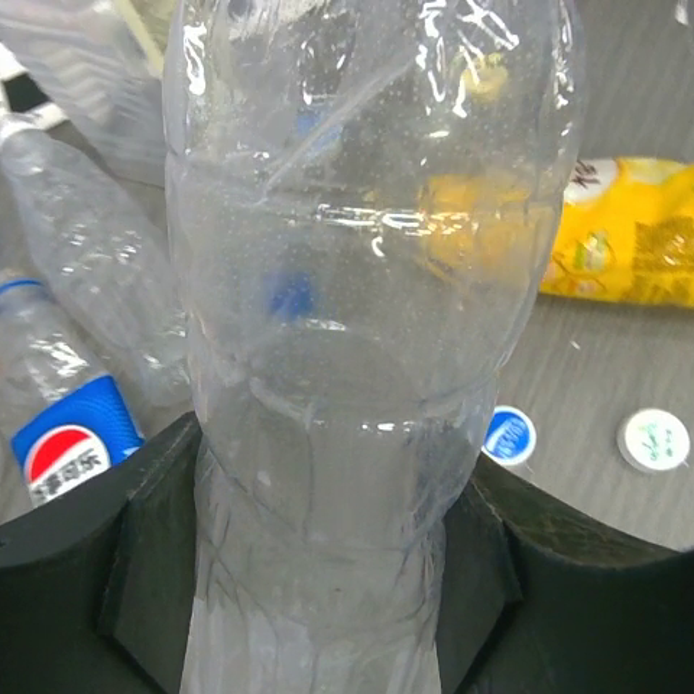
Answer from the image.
Working leftmost-first in the camera view, which should be grasped before the other, the white cap at [655, 440] or the blue-and-white bottle cap at [511, 441]? the blue-and-white bottle cap
If this photo were rotated 90 degrees counterclockwise, would the white cap at [655, 440] be below or above the blue-and-white bottle cap at [511, 441]? above
